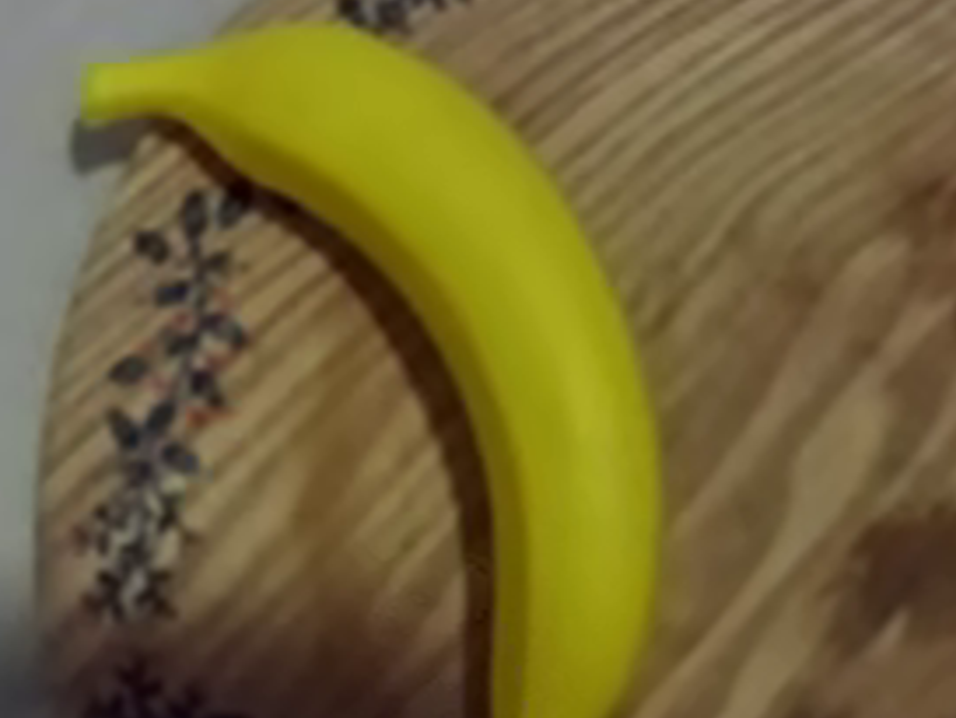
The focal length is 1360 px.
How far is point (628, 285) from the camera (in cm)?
26.7
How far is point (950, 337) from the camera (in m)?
0.28
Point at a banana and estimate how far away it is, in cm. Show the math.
Position in the image: (334, 120)
Endpoints: (245, 34), (638, 659)
Size in the image = sqrt((638 - 245)^2 + (659 - 34)^2) = 738 px
Real size ≈ 13.0 cm
Distance = focal length * real size / size in the image = 1360 * 13.0 / 738 = 24.0 cm
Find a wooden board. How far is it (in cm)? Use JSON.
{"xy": [817, 43], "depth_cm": 27.8}
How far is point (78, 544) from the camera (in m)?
0.23
